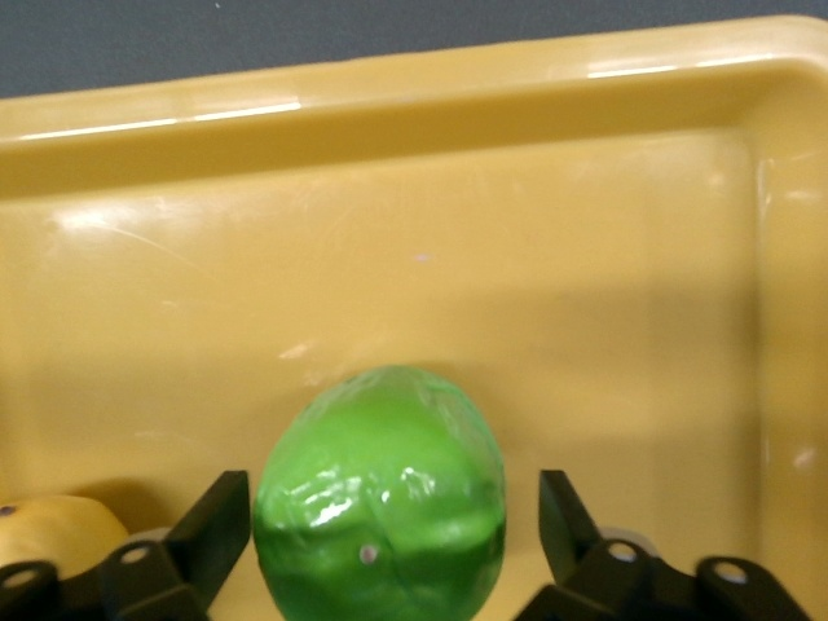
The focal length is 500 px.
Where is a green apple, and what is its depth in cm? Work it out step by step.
Position in the image: (382, 480)
Edges: (256, 493), (505, 493)
Span in the image = 505 - 256 = 249 px
True span: about 6.6 cm
Depth = focal length * true span / span in the image = 500 * 6.6 / 249 = 13.3 cm
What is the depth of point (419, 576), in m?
0.12
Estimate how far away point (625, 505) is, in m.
0.19
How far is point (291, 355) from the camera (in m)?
0.18
